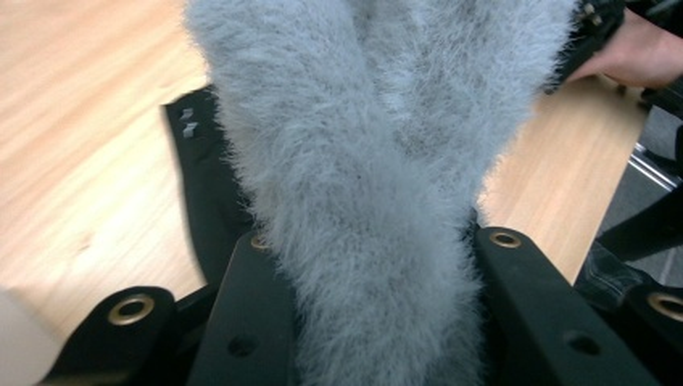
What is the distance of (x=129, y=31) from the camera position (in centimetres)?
34.6

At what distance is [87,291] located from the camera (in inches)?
10.35

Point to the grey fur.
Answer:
[379, 185]

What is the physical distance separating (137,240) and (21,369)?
0.107 metres

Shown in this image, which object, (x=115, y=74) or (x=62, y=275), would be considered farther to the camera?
(x=115, y=74)

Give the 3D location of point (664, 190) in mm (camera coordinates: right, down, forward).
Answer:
(1154, -6, 1231)

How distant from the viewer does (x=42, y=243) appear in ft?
0.884

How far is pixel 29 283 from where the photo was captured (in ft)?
0.848

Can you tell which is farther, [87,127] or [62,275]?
[87,127]

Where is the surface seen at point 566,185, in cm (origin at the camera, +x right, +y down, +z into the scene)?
(23.5, -0.7, 35.9)

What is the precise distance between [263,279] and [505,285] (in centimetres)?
4.5

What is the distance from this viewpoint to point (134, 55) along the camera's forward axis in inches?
13.29

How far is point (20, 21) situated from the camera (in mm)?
332

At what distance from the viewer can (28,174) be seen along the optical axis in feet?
0.938

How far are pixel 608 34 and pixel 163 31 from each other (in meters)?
0.421

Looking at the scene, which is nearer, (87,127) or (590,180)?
(87,127)

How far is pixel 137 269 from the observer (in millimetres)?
274

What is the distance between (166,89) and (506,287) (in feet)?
1.150
